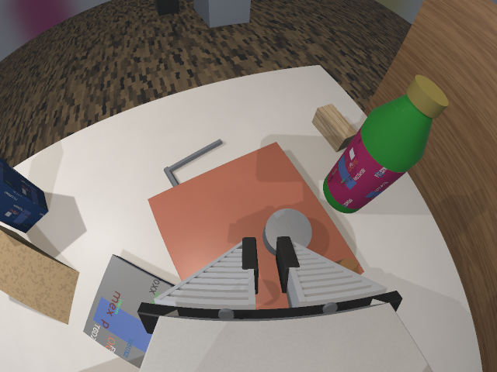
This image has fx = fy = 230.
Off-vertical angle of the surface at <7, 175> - 0 degrees
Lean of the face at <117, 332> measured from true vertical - 90 degrees
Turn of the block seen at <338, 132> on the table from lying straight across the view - 62 degrees
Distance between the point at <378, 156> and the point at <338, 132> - 11 cm
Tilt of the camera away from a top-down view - 26 degrees
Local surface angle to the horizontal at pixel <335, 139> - 90 degrees
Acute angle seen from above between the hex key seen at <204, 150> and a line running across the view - 36 degrees
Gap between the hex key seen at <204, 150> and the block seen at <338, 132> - 13 cm
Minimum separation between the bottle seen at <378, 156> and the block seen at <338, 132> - 3 cm
